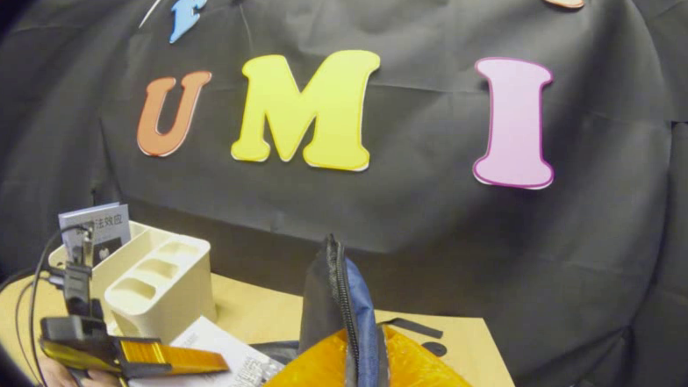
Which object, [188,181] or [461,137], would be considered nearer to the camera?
[461,137]

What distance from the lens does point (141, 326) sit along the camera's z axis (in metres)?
0.286

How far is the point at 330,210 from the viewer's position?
60.4 cm

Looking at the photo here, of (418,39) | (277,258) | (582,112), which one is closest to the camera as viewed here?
(582,112)

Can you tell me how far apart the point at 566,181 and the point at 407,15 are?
53.9 cm

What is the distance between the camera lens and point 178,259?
1.447 ft

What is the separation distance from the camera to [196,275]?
43.5 centimetres

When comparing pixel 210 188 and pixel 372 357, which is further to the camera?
pixel 210 188

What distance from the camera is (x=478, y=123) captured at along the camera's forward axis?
49.4 centimetres

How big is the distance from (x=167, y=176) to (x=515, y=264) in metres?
0.922

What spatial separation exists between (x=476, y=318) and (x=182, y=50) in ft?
4.054

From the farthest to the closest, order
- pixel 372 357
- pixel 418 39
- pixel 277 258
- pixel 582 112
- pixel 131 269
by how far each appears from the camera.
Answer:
pixel 277 258, pixel 418 39, pixel 582 112, pixel 131 269, pixel 372 357

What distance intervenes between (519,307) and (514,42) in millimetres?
664

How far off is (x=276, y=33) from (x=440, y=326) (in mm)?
905

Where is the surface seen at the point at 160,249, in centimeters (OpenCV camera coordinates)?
(-34.4, 10.6, 44.5)

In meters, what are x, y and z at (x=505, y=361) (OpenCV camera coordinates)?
(0.387, 0.447, 0.492)

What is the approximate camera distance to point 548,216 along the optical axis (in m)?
0.464

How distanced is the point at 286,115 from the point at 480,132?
0.414 metres

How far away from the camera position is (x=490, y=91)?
0.480 metres

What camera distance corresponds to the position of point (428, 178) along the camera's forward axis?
535 millimetres

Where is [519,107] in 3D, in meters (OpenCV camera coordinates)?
(0.326, -0.197, 0.454)

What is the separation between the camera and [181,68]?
0.722 metres

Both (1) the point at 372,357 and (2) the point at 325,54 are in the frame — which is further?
(2) the point at 325,54
